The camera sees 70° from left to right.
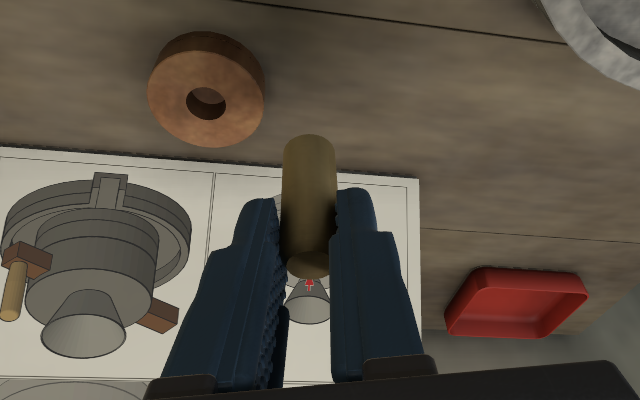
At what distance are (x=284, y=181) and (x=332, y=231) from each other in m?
0.03

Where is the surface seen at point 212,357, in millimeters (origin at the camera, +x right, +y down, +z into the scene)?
(-20, 29, 86)

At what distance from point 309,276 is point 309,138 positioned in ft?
0.17

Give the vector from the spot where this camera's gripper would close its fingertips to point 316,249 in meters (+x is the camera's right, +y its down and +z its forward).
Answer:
(0.002, 0.005, -0.018)

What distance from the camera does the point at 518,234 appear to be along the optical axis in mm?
389

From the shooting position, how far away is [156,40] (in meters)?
0.25

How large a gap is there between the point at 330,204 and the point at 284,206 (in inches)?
0.60

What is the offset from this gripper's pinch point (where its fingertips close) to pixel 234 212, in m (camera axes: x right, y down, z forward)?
(-0.054, -0.002, 0.151)

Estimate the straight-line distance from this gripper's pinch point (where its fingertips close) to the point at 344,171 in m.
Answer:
0.18

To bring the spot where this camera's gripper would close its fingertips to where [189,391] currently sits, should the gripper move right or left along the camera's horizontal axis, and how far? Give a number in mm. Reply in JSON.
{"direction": "left", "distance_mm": 19}

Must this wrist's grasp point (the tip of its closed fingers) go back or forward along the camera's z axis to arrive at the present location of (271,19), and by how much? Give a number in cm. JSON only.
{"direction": "forward", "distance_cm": 9.1}

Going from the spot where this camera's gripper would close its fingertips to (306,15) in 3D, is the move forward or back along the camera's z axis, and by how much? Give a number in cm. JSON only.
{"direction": "forward", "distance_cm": 9.1}

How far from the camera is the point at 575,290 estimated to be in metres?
0.41

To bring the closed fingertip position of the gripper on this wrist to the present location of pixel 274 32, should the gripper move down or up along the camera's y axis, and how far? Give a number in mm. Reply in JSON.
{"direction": "up", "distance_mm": 101}

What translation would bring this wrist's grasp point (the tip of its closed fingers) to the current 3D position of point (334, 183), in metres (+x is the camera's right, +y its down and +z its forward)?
(0.008, -0.016, 0.005)

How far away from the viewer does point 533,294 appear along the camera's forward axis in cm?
45.5

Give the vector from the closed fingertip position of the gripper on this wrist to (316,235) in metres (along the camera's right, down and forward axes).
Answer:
(0.002, 0.000, -0.017)

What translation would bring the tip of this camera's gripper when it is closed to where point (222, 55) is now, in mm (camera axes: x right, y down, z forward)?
(-47, -84, 82)

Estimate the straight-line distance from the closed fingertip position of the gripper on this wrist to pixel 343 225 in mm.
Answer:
30

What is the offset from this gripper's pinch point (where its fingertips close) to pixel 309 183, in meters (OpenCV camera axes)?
(0.000, -0.015, -0.002)
